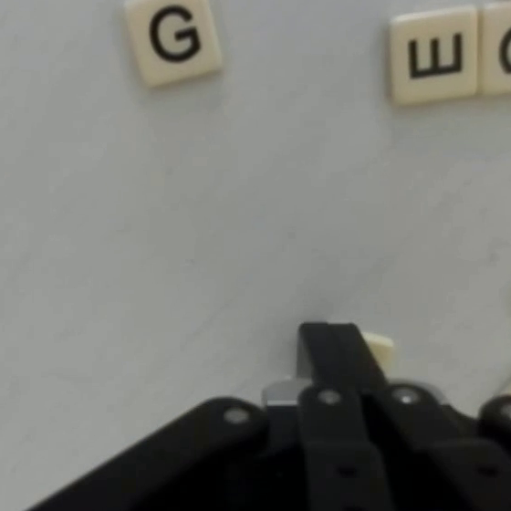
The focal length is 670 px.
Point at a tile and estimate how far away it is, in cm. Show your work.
Location: (170, 15)
Opposite edges: (132, 44), (213, 24)
Apparent span = sqrt((213 - 132)^2 + (44 - 24)^2) = 83 px
Actual span ≈ 1.9 cm
Depth = focal length * actual span / apparent span = 670 * 1.9 / 83 = 15.3 cm
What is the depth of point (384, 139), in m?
0.155
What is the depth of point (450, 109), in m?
0.152
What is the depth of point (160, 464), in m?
0.106
